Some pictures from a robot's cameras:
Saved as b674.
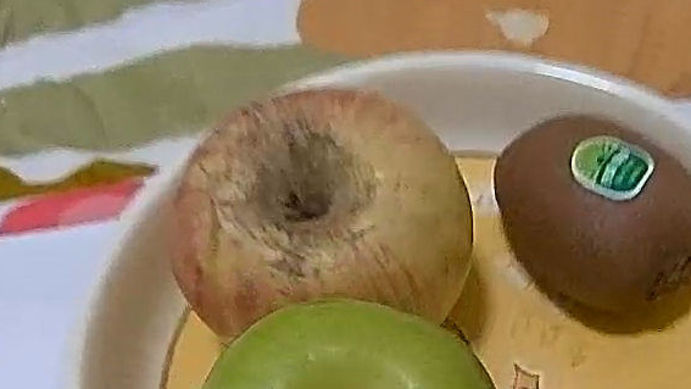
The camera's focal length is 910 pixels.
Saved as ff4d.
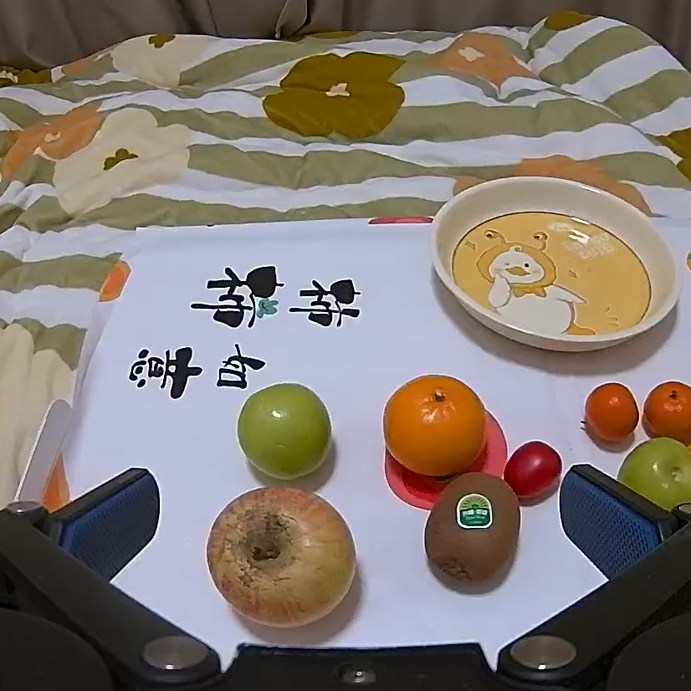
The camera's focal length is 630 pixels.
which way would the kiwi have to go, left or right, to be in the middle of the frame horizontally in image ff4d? left
